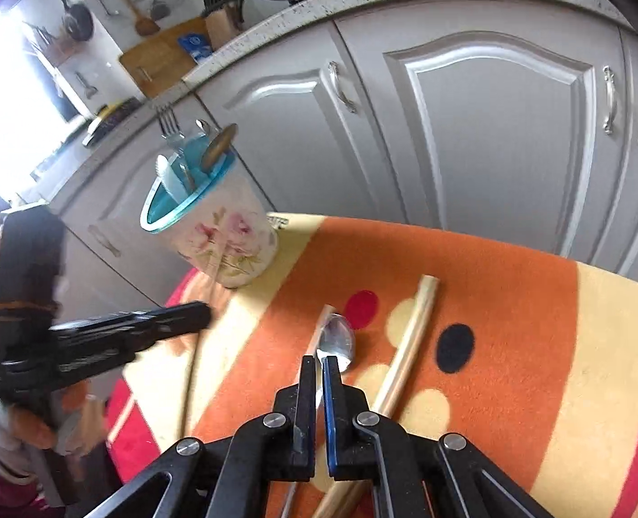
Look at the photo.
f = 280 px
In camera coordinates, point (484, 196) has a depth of 44.9cm.
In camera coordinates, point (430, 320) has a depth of 18.5cm.
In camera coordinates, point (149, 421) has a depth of 21.8cm.
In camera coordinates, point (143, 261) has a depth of 59.2cm.
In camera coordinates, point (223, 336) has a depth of 25.6cm.
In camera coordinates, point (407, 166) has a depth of 50.6cm.
